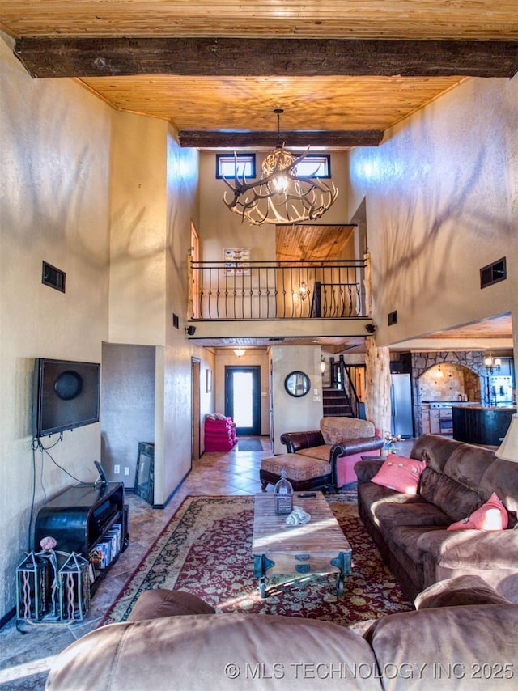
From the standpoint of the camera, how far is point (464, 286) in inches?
137

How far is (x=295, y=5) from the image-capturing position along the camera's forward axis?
2512 mm

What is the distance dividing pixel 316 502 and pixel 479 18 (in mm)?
4123

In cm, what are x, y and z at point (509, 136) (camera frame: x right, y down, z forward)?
(195, -163, 279)

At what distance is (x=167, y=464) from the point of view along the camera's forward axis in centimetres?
479

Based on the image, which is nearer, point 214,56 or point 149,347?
point 214,56

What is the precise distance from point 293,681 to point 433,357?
9869 mm

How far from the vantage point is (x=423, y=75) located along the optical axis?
2.97m

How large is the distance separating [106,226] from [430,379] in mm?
8800

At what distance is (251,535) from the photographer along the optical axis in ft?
12.3

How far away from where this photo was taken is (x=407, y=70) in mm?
2979

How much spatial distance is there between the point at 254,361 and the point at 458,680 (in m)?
9.32

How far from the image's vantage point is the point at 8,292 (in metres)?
2.60

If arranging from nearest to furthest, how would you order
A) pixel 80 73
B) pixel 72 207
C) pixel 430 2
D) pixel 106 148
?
pixel 430 2
pixel 80 73
pixel 72 207
pixel 106 148

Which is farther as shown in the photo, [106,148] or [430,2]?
[106,148]

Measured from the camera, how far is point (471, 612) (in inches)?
36.9

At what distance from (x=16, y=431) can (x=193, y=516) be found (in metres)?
2.38

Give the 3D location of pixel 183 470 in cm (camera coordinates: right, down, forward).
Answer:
(-121, 200, 572)

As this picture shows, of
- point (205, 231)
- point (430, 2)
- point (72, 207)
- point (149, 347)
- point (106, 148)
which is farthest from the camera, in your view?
point (205, 231)

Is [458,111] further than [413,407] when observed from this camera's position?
No

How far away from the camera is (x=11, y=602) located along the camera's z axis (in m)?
2.52

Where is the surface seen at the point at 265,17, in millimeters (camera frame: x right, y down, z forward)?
(50, -2391, 2605)

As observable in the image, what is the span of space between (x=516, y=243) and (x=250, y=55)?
254 cm
